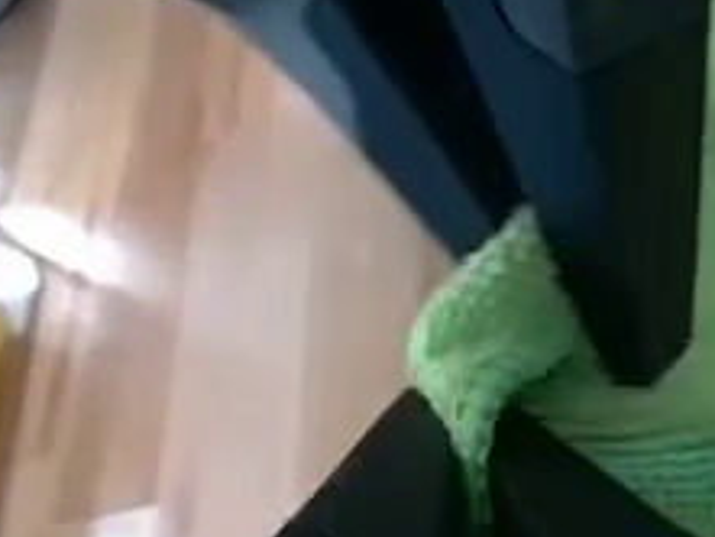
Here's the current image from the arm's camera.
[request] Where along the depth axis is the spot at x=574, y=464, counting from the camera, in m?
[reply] Depth: 0.087 meters.
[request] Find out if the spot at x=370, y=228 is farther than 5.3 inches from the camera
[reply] yes
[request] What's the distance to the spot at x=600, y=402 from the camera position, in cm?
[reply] Maybe 10.9 centimeters.
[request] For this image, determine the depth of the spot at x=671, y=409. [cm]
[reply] 11.0 centimeters from the camera.
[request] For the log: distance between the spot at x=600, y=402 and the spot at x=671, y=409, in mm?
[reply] Around 8 millimeters.
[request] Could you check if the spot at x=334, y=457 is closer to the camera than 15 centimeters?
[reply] no
